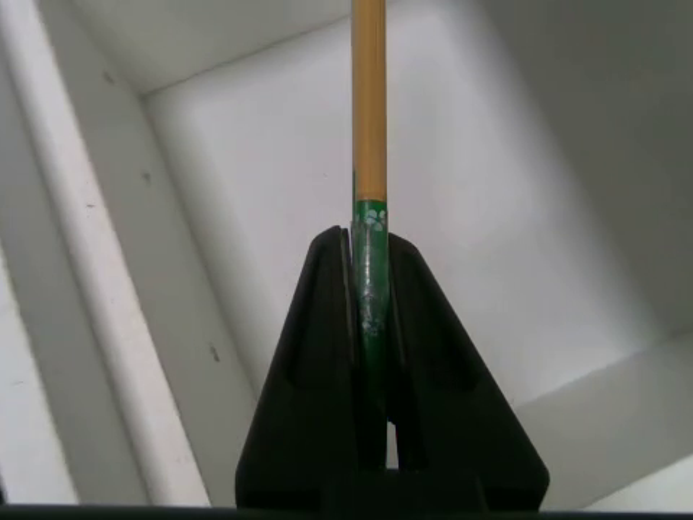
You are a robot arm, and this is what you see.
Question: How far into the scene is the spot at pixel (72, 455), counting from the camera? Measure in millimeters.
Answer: Around 123 millimeters.

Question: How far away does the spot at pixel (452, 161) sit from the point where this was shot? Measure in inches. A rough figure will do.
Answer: Roughly 13 inches from the viewpoint.

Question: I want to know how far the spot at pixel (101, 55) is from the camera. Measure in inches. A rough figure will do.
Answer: 10 inches from the camera.

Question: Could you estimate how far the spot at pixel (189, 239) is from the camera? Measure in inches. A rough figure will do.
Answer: The spot at pixel (189, 239) sits about 12 inches away.

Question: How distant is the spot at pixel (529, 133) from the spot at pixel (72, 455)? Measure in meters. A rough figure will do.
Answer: Somewhere around 0.31 meters.

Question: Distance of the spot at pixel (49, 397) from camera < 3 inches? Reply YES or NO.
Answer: NO

